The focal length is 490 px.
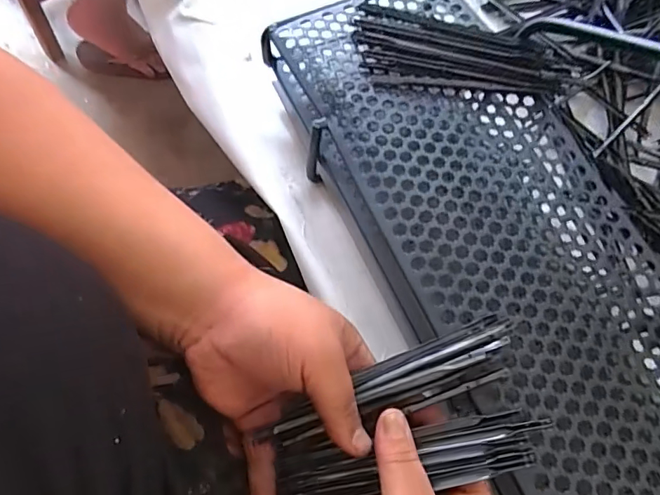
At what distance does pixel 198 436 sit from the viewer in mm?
261

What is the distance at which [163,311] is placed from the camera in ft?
0.838

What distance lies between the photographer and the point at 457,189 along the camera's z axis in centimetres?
30.8

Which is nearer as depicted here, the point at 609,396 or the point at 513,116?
the point at 609,396

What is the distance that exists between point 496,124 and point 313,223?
149 mm

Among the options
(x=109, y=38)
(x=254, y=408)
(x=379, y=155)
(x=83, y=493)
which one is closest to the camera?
(x=83, y=493)

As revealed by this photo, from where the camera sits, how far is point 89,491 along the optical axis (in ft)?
0.545

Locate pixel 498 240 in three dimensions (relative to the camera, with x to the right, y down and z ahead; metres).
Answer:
(0.102, -0.004, 0.294)

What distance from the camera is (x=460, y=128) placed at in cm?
32.4

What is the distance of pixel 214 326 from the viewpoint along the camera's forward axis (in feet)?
0.817

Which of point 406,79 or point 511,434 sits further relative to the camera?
point 406,79

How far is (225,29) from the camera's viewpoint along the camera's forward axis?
0.463 metres

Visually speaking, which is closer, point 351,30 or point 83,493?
point 83,493

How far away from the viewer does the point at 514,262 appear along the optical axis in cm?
28.9

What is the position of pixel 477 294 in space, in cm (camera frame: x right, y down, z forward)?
(8.6, 2.7, 28.1)

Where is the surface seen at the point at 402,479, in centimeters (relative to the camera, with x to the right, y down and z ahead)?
(3.4, 11.0, 22.6)

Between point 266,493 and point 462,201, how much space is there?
0.669ft

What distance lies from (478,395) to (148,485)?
170mm

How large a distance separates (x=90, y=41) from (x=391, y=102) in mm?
929

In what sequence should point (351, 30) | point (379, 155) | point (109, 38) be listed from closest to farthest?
1. point (379, 155)
2. point (351, 30)
3. point (109, 38)

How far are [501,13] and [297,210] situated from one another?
0.933ft

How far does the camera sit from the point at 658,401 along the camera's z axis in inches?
10.29

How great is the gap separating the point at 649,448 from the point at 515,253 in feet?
0.403
